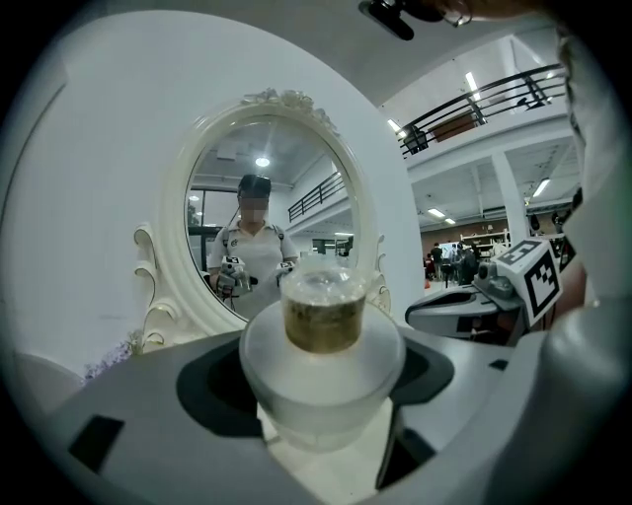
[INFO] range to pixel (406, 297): 0.599 m.
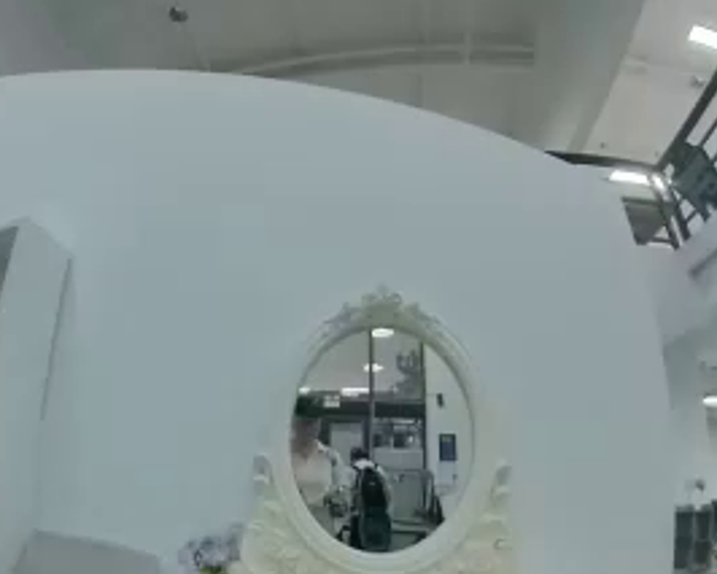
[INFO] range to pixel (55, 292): 1.195 m.
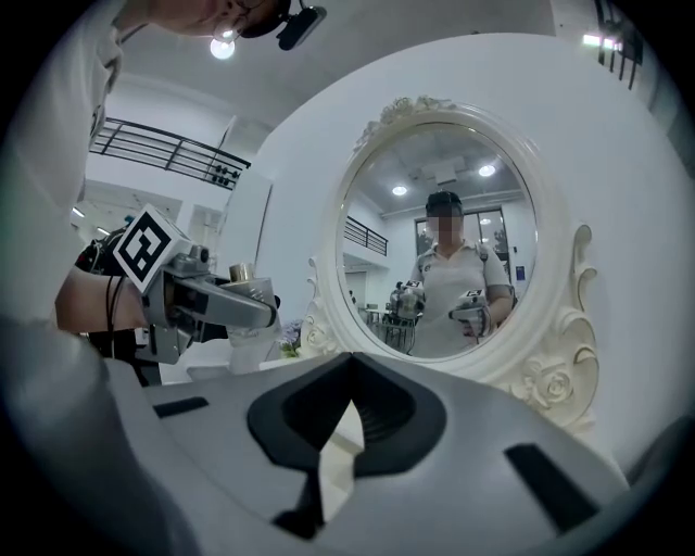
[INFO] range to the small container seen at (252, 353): 0.646 m.
